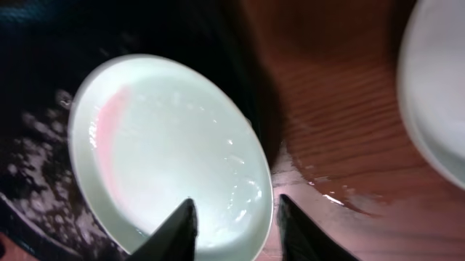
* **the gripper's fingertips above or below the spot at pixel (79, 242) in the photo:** Above
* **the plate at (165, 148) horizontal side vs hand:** Left
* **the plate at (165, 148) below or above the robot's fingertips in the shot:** Above
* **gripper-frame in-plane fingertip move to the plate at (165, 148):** Left 0.054 m, down 0.024 m
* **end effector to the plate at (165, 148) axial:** 0.099 m
